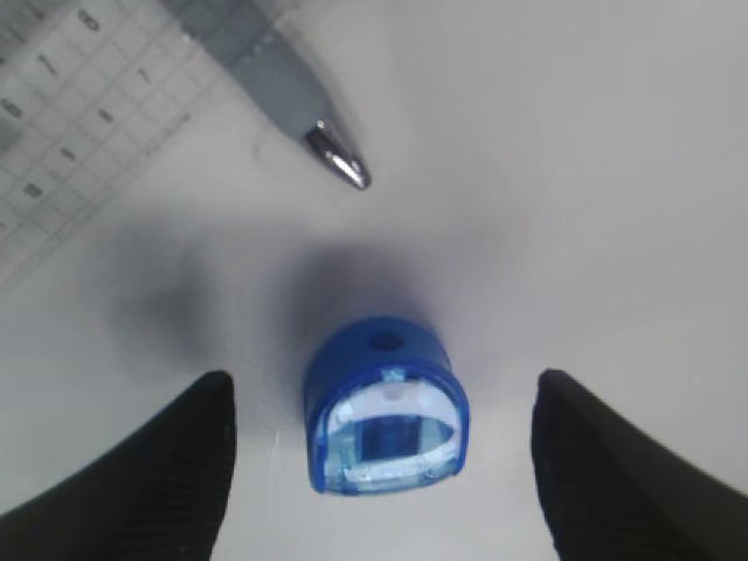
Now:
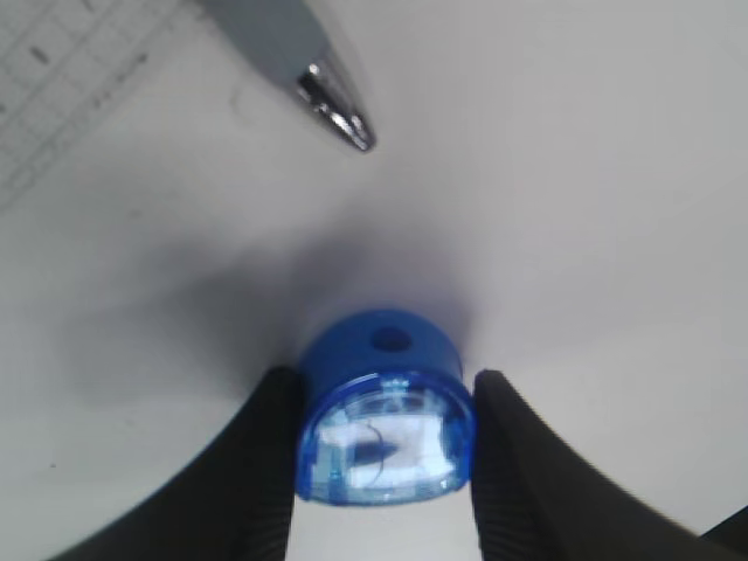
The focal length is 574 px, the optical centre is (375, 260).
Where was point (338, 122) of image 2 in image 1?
[340, 166]
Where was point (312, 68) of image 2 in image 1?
[319, 123]
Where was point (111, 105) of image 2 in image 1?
[159, 154]
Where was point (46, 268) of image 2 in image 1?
[98, 286]
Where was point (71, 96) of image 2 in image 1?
[129, 147]
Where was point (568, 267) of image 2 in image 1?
[538, 286]
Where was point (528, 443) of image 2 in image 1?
on the gripper
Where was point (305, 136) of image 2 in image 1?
[313, 177]
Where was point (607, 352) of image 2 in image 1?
[578, 363]
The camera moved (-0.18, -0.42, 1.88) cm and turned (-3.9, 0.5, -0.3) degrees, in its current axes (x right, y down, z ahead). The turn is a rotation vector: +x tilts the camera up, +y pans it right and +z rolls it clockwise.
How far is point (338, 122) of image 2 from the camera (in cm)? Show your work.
Same point in image 1: (340, 166)
Lens distortion: small
Corrected for the turn = (340, 166) rotated by (3.9, -0.5, 0.3) degrees = (335, 125)
Shift in x = 335 - 338 = -3 px, too small to triangulate
Estimated depth: about 8.5 cm
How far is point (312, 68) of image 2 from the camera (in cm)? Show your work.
Same point in image 1: (319, 123)
Lens distortion: small
Corrected for the turn = (319, 123) rotated by (3.9, -0.5, 0.3) degrees = (314, 80)
Shift in y = 80 - 68 = 12 px
Pixels from centre = 80 - 260 = -180 px
Depth = (focal length * move down - pixels from centre * move ahead) / shift = (574 * (-0.42) - (-180) * 1.88) / 12 = (-241.08 - (-338.4)) / 12 = 97.32 / 12 = 8.1 cm
